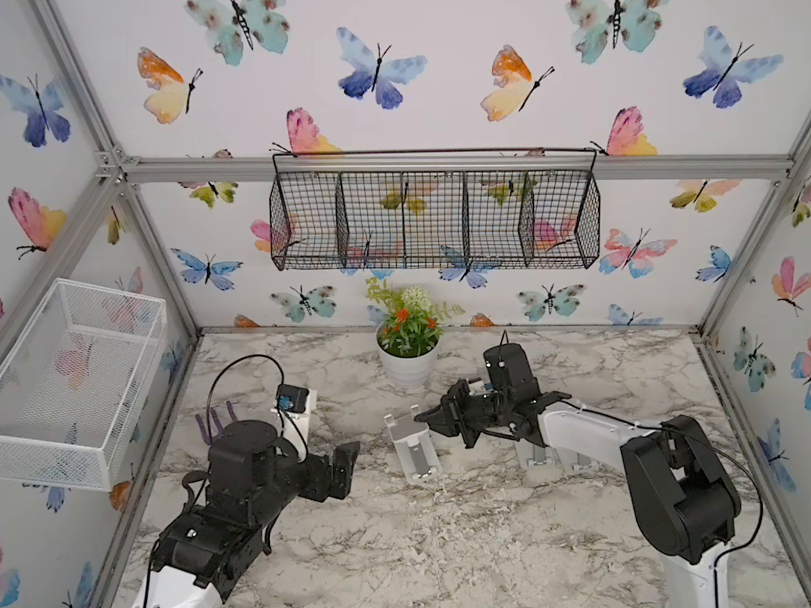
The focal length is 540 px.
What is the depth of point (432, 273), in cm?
117.2
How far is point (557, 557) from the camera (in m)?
0.906
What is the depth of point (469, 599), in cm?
86.3
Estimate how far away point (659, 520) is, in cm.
56.8
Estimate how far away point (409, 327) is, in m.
0.987
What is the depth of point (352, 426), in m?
1.074
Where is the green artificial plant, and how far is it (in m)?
(412, 328), 0.983 m
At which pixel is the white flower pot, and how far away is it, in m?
(402, 373), 1.082 m
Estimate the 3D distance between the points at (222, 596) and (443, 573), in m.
0.442
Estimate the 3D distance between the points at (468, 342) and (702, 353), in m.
0.528
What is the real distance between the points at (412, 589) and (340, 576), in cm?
12.1
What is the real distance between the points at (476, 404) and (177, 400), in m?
0.690
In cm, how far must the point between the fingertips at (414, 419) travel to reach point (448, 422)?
8.3
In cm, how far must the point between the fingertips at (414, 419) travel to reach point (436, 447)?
12.5
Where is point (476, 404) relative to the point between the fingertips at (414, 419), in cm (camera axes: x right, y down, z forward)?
10.0, -2.9, -7.5
